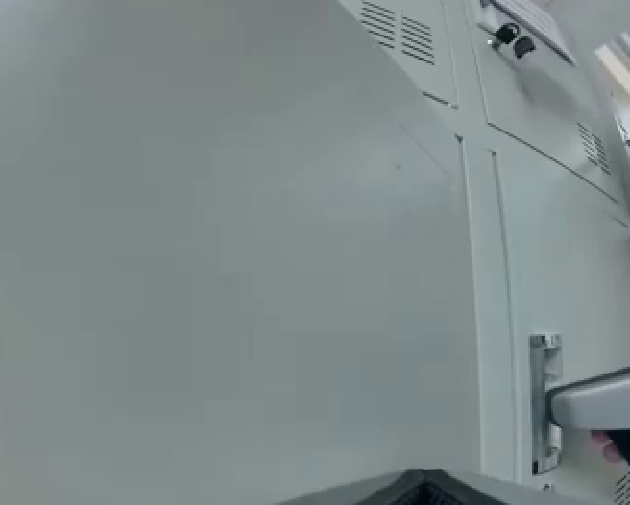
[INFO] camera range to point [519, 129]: 23 centimetres
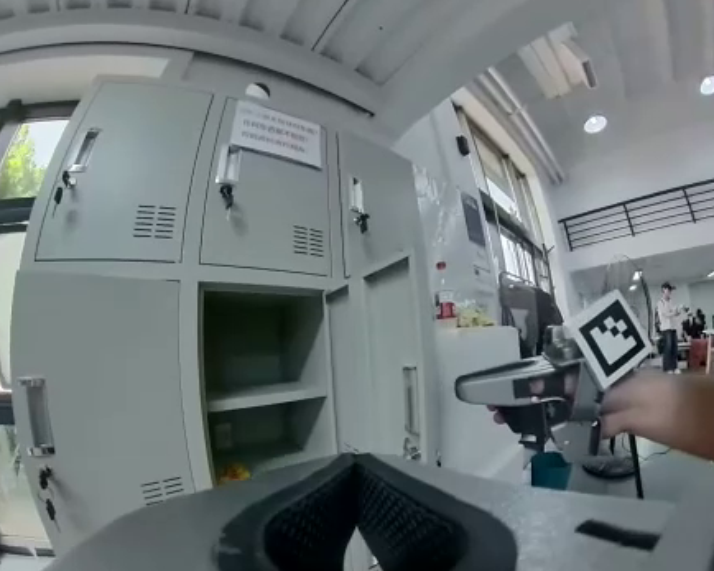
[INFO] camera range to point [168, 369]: 32 centimetres
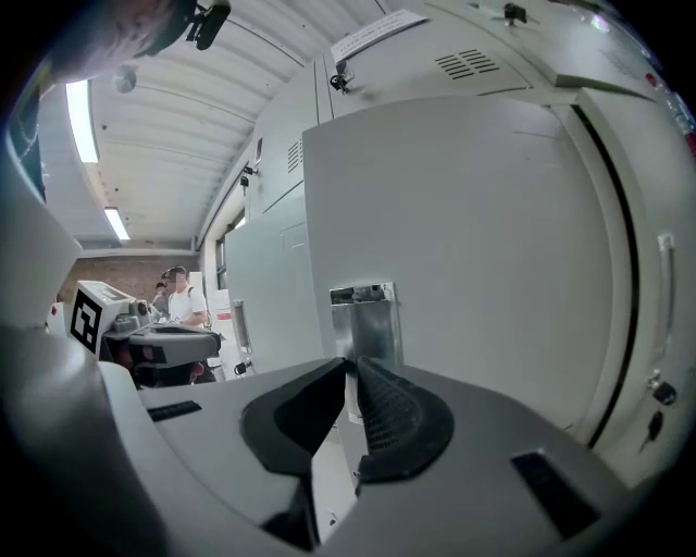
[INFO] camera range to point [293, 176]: 26 centimetres
